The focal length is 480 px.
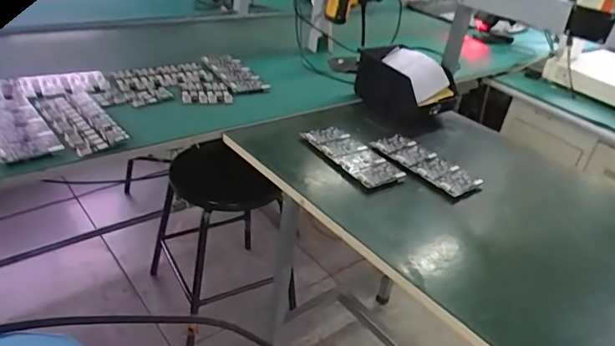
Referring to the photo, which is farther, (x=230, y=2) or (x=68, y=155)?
(x=230, y=2)

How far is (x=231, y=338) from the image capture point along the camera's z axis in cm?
136.7

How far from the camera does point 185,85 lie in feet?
3.64

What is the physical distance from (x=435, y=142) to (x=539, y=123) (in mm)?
555

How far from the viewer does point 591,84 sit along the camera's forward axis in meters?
1.43

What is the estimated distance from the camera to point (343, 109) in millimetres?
1157

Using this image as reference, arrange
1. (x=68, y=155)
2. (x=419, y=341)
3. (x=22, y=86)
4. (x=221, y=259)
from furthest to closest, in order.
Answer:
(x=221, y=259)
(x=419, y=341)
(x=22, y=86)
(x=68, y=155)

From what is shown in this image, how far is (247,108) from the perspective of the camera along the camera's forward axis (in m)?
1.07

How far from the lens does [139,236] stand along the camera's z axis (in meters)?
1.73

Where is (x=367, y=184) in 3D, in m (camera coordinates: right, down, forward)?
(0.110, 0.021, 0.877)

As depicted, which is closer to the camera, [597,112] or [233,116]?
[233,116]

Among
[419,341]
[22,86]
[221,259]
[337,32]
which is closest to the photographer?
[22,86]

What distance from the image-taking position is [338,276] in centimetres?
165.8

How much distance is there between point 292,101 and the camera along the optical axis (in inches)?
44.95

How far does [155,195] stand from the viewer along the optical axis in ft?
6.43

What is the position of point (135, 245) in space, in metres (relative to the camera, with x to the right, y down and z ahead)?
(-0.626, 0.264, 1.733)

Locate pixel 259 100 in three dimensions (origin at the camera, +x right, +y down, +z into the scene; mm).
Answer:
(-113, -171, 1122)

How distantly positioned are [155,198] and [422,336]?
118.2cm

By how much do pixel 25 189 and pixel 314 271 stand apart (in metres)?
0.96

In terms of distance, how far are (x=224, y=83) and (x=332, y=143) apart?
0.34 meters

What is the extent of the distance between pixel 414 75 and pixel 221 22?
0.72 metres

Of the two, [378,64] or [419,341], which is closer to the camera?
[378,64]

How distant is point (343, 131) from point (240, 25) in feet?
2.60
